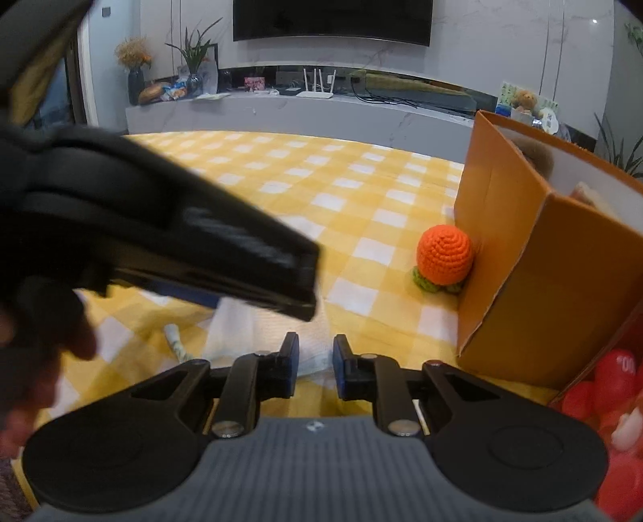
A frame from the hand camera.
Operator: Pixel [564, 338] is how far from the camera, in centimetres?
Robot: 11.1
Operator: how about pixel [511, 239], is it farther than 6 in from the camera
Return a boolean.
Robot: false
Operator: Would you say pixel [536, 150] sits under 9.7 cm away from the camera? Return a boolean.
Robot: false
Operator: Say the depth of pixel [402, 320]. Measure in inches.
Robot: 6.8
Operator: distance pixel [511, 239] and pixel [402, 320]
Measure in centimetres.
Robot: 8.2
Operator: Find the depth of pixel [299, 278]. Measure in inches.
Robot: 3.4
